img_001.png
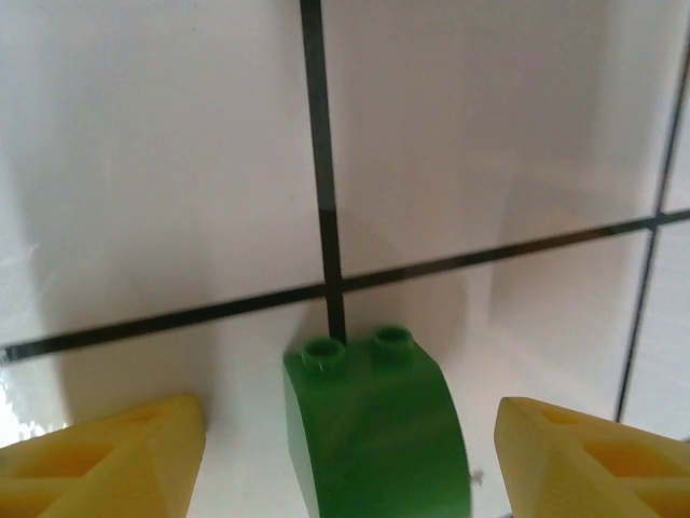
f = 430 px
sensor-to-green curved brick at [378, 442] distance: 8.1 cm
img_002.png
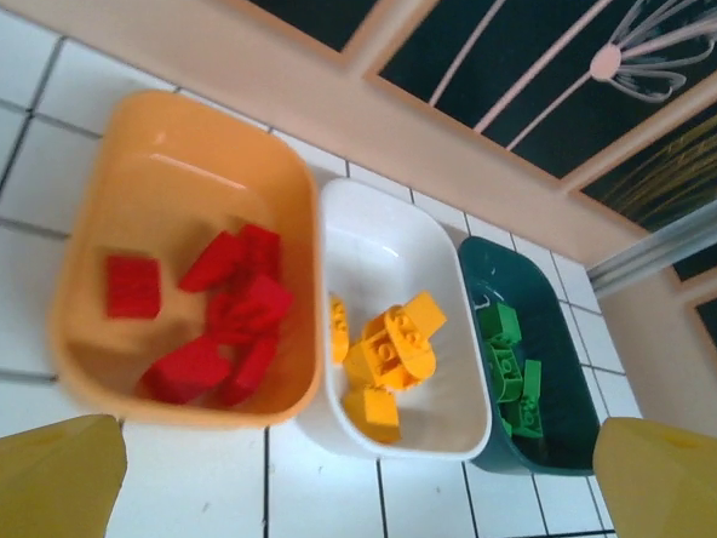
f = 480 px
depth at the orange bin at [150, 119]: 35.7 cm
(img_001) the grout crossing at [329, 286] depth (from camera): 9.5 cm
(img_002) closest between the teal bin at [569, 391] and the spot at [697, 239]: the teal bin at [569, 391]
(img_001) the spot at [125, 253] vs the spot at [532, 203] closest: the spot at [125, 253]
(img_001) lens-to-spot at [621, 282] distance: 12.7 cm
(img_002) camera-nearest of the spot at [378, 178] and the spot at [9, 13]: the spot at [9, 13]
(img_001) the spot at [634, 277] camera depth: 12.9 cm
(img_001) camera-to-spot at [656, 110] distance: 11.1 cm
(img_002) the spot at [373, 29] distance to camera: 43.1 cm
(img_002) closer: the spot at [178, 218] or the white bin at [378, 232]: the spot at [178, 218]
